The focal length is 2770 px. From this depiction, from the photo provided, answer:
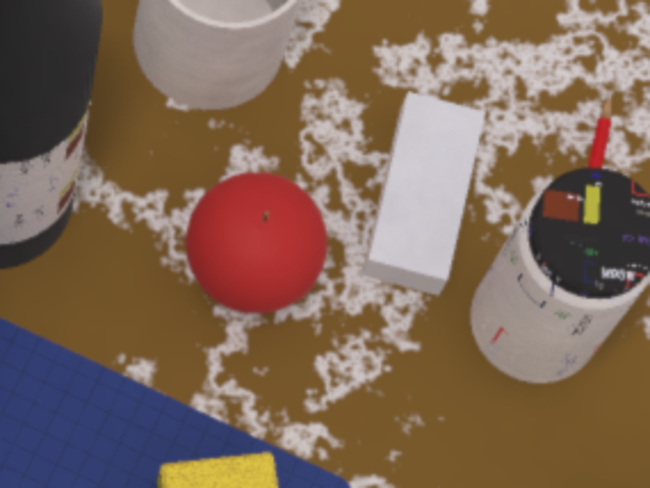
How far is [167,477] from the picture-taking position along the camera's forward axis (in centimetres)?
140.4

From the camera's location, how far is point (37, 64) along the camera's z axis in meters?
1.236

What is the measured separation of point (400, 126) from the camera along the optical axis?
1495 mm

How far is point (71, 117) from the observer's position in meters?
1.304

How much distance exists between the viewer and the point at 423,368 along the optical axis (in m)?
1.478

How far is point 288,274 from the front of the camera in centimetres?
142.4
